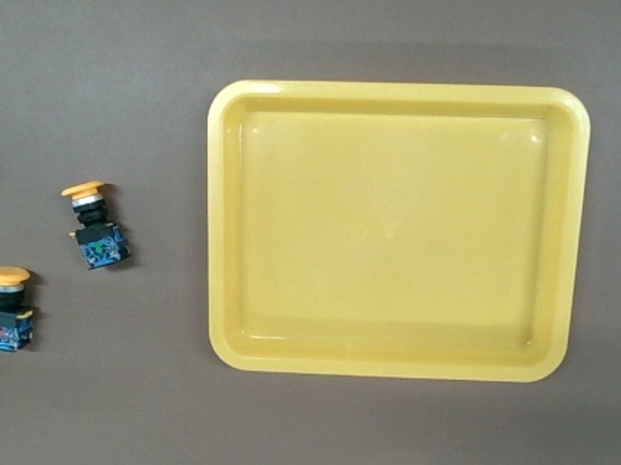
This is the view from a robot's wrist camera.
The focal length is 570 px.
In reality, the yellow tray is 328 mm wide.
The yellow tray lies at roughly 532 mm from the camera.
